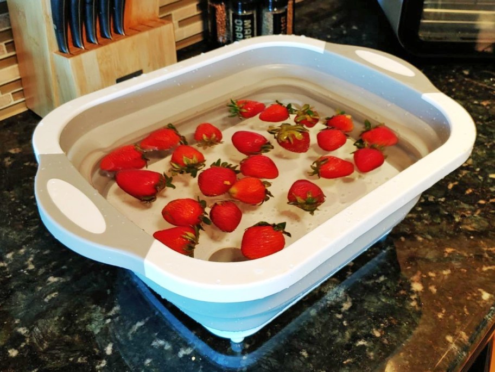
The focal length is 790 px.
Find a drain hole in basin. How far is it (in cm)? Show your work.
Pixel: (227, 255)
Endpoints: (209, 256), (245, 257)
Size in pixels = √((245 − 209)² + (257 − 256)²) = 36 px
Actual size ≈ 3.0 cm
Distance = focal length × actual size / size in pixels = 790 × 3.0 / 36 = 65.8 cm
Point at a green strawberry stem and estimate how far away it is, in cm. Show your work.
Pixel: (274, 227)
Endpoints: (255, 223), (291, 235)
Size in pixels = √((291 − 255)² + (235 − 223)²) = 38 px
Actual size ≈ 3.1 cm
Distance = focal length × actual size / size in pixels = 790 × 3.1 / 38 = 64.4 cm
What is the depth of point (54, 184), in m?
0.61
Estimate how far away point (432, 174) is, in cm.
62.9
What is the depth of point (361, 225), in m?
0.59
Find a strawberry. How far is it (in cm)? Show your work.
Pixel: (143, 183)
Endpoints: (115, 180), (175, 187)
Size in pixels = √((175 − 115)² + (187 − 180)²) = 60 px
Actual size ≈ 5.4 cm
Distance = focal length × actual size / size in pixels = 790 × 5.4 / 60 = 71.1 cm
